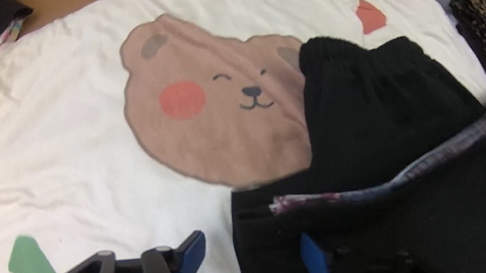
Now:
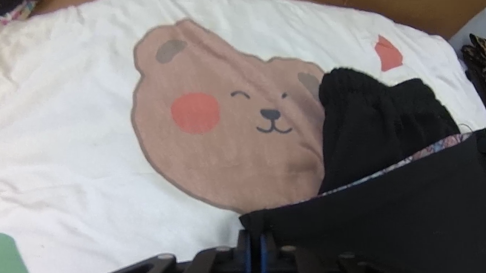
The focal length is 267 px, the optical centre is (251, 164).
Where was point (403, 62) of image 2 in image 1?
[386, 22]
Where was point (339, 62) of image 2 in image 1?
[318, 32]
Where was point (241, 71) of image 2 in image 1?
[221, 54]
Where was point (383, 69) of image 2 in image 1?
[365, 32]
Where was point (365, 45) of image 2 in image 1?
[346, 11]
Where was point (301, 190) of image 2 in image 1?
[288, 160]
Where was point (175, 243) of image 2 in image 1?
[175, 220]
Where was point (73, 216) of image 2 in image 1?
[84, 209]
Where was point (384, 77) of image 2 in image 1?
[366, 40]
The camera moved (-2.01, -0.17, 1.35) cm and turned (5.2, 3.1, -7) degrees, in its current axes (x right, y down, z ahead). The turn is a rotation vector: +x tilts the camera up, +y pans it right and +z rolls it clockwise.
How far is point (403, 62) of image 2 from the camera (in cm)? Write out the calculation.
Same point in image 1: (386, 22)
Lens distortion: too large to triangulate
Depth ≈ 31.2 cm
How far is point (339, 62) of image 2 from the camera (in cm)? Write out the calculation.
Same point in image 1: (318, 32)
Lens distortion: too large to triangulate
Depth ≈ 26.8 cm
